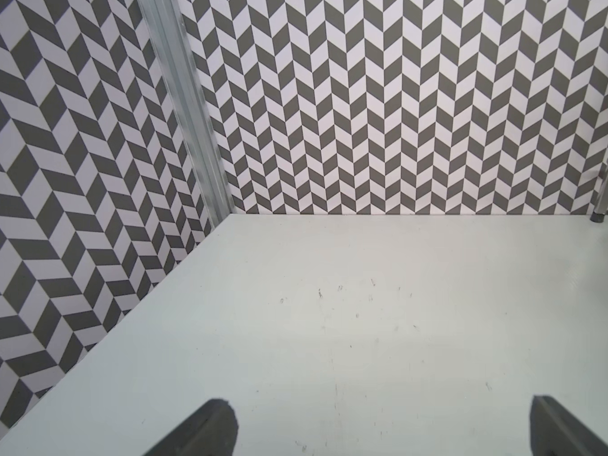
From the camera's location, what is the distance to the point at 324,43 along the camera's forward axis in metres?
0.408

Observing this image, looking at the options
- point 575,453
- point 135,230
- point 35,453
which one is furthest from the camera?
point 135,230

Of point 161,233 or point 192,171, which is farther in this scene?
point 192,171

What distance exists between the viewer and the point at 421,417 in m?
0.205

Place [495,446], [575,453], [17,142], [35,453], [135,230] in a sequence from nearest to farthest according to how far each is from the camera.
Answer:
[575,453], [495,446], [35,453], [17,142], [135,230]

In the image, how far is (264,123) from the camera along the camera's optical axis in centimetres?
48.4

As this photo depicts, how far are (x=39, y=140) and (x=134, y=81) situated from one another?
13.9cm

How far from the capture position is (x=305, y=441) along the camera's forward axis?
209 mm

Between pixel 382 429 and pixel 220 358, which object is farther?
pixel 220 358

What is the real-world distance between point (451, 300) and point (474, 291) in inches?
1.18

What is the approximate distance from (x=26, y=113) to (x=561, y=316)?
1.693 feet

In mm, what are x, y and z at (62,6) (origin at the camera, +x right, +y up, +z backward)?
(-224, 198, -334)

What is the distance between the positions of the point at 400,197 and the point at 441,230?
0.290 ft

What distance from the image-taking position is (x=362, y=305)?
1.015 feet

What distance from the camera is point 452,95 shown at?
39.0 cm

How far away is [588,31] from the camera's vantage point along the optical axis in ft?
1.040

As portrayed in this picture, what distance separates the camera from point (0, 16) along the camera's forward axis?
11.47 inches

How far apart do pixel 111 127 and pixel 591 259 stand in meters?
0.585

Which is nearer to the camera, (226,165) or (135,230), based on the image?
(135,230)

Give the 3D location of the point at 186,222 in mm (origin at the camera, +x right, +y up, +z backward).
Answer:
(-177, 7, -511)

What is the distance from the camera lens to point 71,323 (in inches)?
13.61

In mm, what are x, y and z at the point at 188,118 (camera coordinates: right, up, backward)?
(-164, 151, -482)
